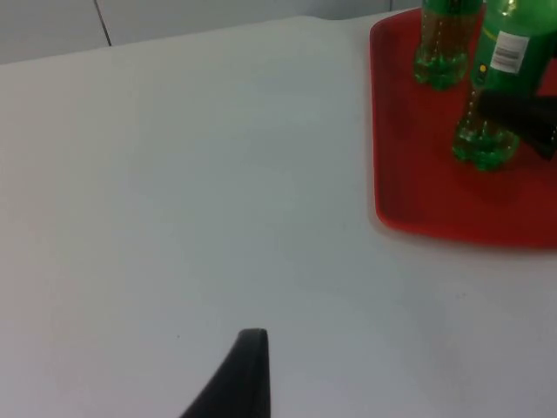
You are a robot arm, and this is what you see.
Question: Where in the image can you see the tray? Not visible? Then just say 'not visible'.
Answer: (418, 209)

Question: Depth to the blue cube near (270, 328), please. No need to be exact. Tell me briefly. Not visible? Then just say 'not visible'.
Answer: not visible

